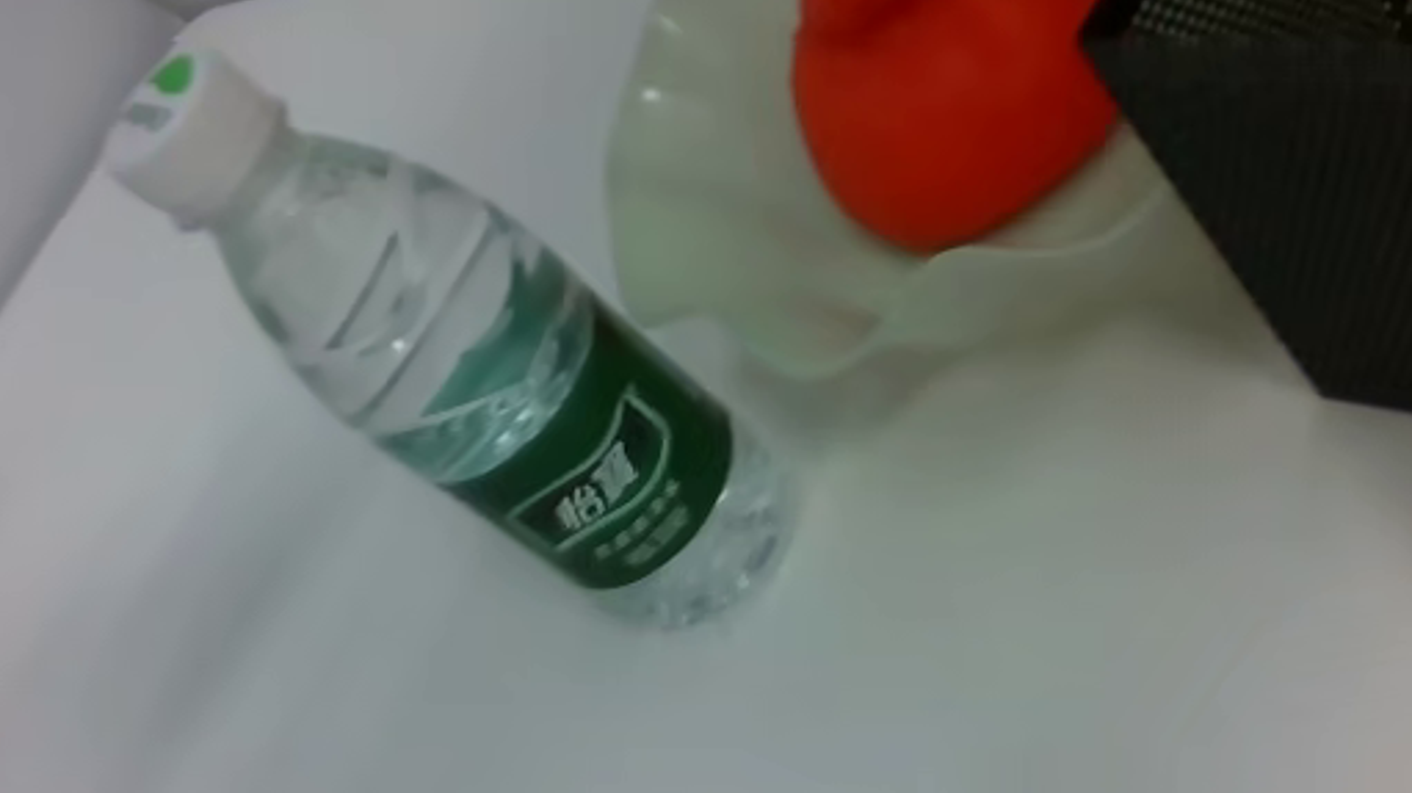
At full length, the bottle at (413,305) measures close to 7.2 inches.
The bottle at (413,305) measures 2.2 inches across.
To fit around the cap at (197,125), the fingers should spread 1.1 inches.
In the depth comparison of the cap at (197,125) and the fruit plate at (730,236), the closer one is the cap.
